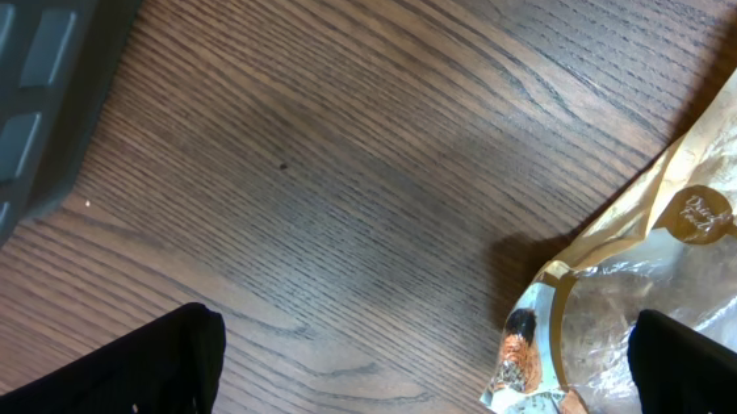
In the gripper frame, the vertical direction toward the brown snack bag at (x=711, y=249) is down.
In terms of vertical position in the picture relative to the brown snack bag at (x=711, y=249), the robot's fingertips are further down.
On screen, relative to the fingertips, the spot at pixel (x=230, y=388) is lower.
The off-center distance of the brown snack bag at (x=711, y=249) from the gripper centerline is 0.11 metres right.
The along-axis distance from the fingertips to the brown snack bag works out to 0.06 metres.
